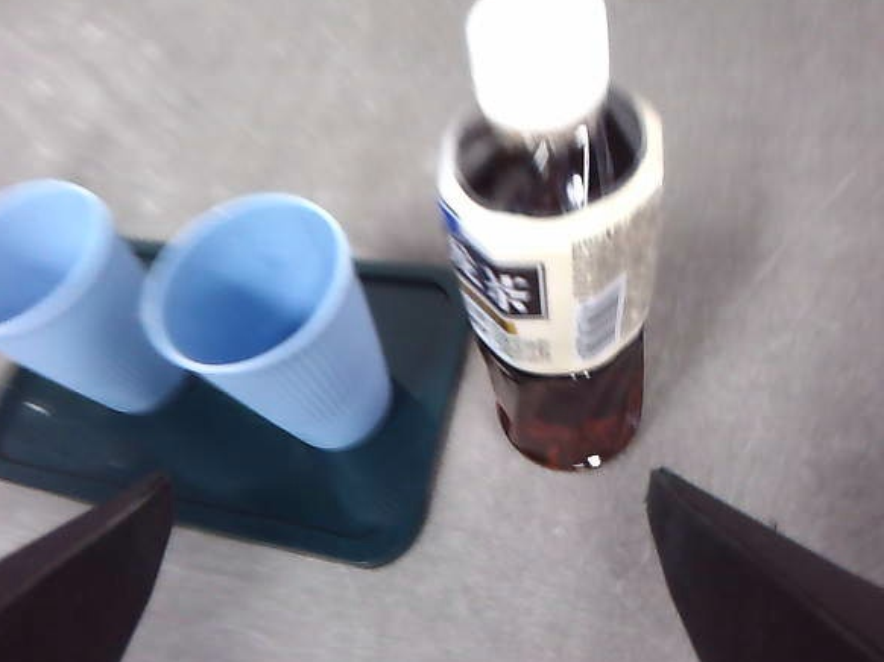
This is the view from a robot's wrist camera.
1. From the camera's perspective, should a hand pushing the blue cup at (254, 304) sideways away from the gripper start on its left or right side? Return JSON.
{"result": "right"}
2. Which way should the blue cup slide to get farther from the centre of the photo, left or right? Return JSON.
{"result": "left"}
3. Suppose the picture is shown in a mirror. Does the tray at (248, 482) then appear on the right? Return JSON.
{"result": "yes"}
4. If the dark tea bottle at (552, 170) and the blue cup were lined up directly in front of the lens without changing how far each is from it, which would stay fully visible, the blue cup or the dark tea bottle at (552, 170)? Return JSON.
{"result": "the dark tea bottle"}
